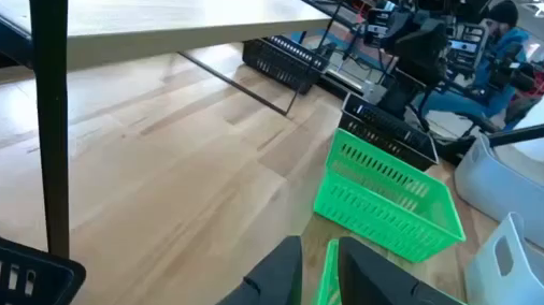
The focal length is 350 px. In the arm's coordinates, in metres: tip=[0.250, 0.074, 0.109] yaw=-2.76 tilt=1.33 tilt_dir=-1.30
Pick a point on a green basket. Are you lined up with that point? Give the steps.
Green basket: pixel (418, 218)
Spot straight below the gripper: below the picture
Error right in the picture ≈ 0.150 m
Error up in the picture ≈ 0.176 m
Picture right, in the arm's axes = (cos(yaw), sin(yaw)) = (cos(-2.76), sin(-2.76)) = (-0.928, -0.372)
Picture up, in the arm's axes = (-sin(yaw), cos(yaw)) = (0.372, -0.928)
Move = error right × picture right + error up × picture up = 0.150 × (-0.928, -0.372) + 0.176 × (0.372, -0.928) = (-0.074, -0.219) m
Target = tip + move = (0.250, 0.074) + (-0.074, -0.219) = (0.176, -0.145) m
Length of the move = √((-0.074)² + (-0.219)²) = 0.231 m
Lined up (within 0.02 m)? 0.231 ≥ 0.02, so no
